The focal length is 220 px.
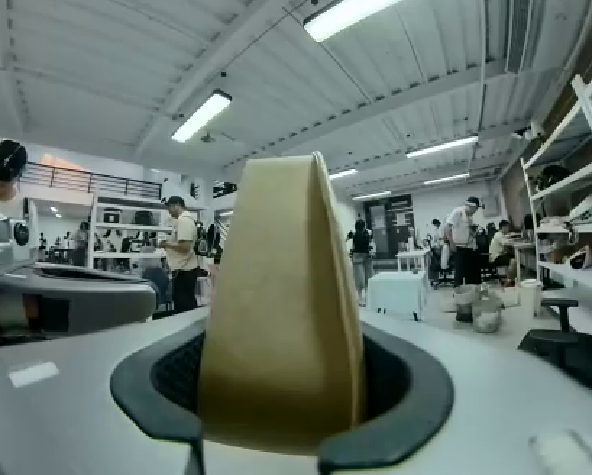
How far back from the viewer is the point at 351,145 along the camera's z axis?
3888mm

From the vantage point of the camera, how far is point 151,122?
97.45 inches

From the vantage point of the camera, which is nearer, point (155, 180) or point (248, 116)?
point (248, 116)

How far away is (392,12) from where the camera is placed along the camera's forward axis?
116.1 cm

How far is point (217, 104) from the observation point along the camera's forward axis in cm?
184.0

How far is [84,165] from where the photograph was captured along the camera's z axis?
5902 millimetres

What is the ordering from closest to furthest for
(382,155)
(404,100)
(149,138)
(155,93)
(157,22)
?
(157,22) < (155,93) < (404,100) < (149,138) < (382,155)

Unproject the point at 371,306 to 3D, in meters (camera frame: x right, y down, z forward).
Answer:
(0.944, 0.878, 2.702)

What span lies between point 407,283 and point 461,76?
2.499 metres

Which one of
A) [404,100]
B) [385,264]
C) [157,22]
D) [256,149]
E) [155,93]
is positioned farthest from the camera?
[385,264]

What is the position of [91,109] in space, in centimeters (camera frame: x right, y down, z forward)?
(-275.3, -162.2, 189.0)

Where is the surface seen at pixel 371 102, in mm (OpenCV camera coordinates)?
(1033, -1751, 2478)

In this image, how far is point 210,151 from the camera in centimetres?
374.7

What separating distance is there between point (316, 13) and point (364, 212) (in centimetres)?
644.8

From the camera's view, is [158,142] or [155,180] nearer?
[158,142]

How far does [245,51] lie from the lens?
1.563 meters

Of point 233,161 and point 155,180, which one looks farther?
point 155,180

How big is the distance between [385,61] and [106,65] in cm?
296.8

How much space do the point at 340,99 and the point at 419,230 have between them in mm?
5235

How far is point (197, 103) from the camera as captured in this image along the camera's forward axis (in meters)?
2.254

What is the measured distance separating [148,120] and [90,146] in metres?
1.401

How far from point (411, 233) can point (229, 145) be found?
5.612m

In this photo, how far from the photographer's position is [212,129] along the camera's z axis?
2.975 m
